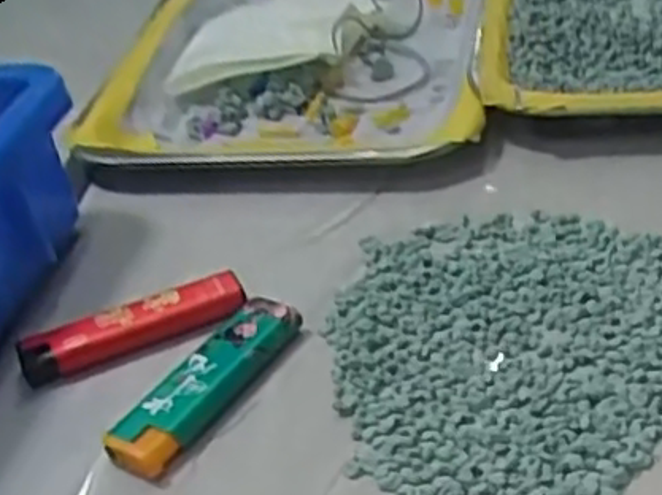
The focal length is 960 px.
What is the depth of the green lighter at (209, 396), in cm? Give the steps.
Endpoints: (120, 468), (285, 303)
Actual size: about 7.8 cm
Size in the image = sqrt((285 - 120)^2 + (468 - 303)^2) = 233 px
Depth = focal length * actual size / size in the image = 960 * 7.8 / 233 = 32.1 cm
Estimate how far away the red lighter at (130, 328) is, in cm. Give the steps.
Endpoints: (20, 367), (245, 291)
Actual size: about 8.5 cm
Size in the image = sqrt((245 - 20)^2 + (367 - 291)^2) = 237 px
Depth = focal length * actual size / size in the image = 960 * 8.5 / 237 = 34.4 cm
